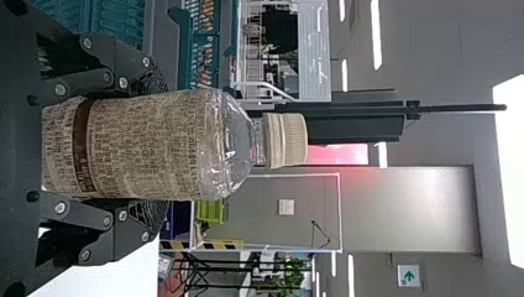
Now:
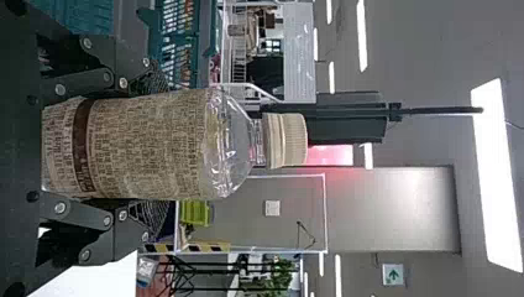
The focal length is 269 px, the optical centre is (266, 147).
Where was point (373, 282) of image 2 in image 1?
[388, 283]
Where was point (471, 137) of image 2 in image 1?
[492, 136]
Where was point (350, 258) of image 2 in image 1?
[363, 258]
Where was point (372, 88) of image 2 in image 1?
[388, 86]
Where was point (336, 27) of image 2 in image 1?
[350, 25]
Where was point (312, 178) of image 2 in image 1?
[326, 177]
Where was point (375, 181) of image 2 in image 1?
[390, 180]
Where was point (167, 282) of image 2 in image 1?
[182, 279]
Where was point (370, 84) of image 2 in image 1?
[385, 82]
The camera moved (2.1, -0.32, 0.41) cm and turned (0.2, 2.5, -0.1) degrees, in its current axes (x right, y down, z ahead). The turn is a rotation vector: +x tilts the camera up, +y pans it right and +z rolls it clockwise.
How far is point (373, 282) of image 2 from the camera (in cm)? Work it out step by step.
In image 1: (388, 283)
Lens distortion: small
With the camera's turn undone = (388, 283) rotated by (-0.2, -2.5, 0.1) degrees = (374, 282)
Shift in x = 374 - 373 = 1 px, too small to triangulate
Depth: about 371.5 cm
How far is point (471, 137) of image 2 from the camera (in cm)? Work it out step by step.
In image 1: (492, 136)
Lens distortion: small
With the camera's turn undone = (492, 136) rotated by (-0.2, -2.5, 0.1) degrees = (473, 138)
Shift in x = 473 - 471 = 2 px, too small to triangulate
Depth: about 209.8 cm
